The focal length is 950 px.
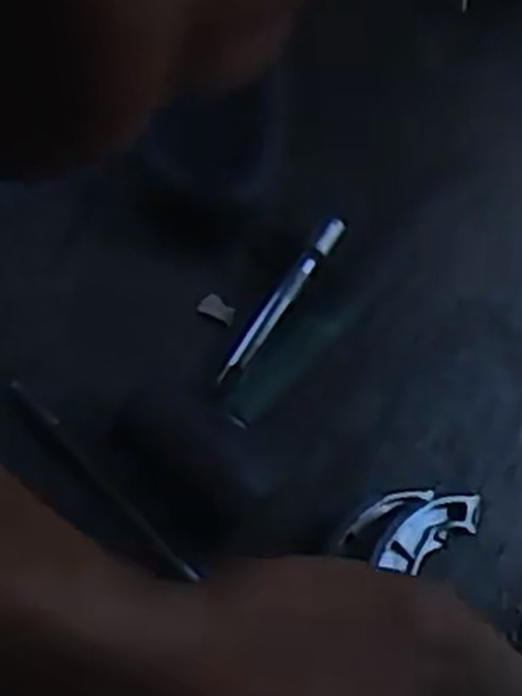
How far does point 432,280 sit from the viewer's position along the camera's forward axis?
0.577 m

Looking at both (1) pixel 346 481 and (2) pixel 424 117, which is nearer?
(1) pixel 346 481

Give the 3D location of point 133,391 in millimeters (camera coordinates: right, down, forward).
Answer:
(-71, 24, 536)

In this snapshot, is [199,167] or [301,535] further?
[199,167]

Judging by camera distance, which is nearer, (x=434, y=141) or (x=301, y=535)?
(x=301, y=535)

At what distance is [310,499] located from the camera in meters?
0.515

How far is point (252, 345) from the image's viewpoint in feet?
1.806

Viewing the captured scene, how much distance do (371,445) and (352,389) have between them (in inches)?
1.32

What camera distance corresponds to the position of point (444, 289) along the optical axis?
0.577 metres

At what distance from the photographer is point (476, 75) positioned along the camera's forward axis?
62.6cm

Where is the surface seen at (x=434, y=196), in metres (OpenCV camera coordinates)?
(0.110, -0.096, 0.598)

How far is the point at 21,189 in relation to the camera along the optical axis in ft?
2.020

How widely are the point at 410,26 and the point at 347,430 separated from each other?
27.5 centimetres

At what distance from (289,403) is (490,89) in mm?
262

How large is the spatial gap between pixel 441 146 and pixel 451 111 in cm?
2.8

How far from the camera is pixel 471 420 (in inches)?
21.60

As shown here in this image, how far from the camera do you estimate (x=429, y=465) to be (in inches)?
21.21

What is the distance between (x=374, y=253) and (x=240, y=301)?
86 mm

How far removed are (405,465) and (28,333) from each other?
23.1 centimetres

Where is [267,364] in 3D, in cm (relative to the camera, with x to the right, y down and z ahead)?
(0.4, 0.9, 54.2)

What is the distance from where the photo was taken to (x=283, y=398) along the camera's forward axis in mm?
529
